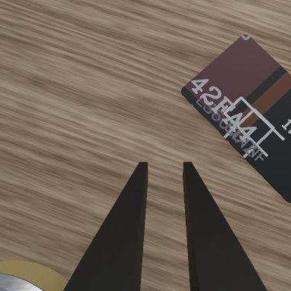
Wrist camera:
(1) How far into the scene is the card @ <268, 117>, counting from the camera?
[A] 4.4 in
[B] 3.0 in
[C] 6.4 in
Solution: [C] 6.4 in
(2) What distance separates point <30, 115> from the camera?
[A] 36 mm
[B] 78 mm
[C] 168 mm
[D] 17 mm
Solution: [C] 168 mm
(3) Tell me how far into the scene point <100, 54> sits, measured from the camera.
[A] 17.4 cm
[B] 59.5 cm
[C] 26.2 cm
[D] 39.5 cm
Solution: [A] 17.4 cm
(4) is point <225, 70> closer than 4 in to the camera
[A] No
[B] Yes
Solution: [A] No
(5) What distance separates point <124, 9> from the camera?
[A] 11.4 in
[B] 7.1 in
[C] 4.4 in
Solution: [B] 7.1 in
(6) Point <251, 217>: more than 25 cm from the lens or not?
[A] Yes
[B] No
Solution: [B] No
